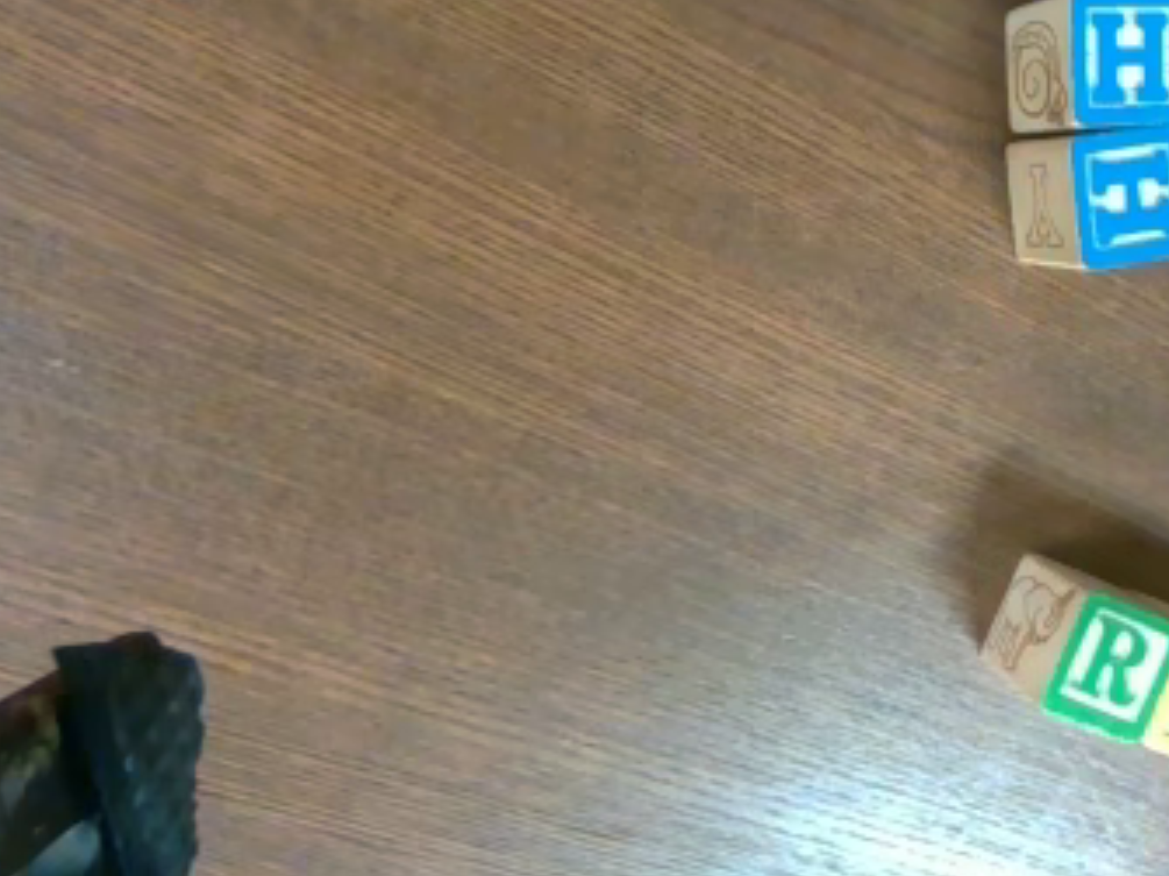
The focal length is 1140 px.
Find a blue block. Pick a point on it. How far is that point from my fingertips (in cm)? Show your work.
Where the fingertips would meet: at (742, 695), depth: about 9.5 cm
Blue block: at (1128, 165), depth: about 25.6 cm
Ahead = object depth - fingertip depth = 25.6 - 9.5 = 16.1 cm
Right of the fingertips: about 8.6 cm
Down from the fingertips: about -6.3 cm
Total distance = sqrt(ahead^2 + right^2 + down^2) = sqrt(16.1^2 + 8.6^2 + (-6.3)^2) = 19.3 cm
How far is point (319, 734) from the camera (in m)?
0.247
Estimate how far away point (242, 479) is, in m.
0.240
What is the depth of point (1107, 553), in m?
0.295
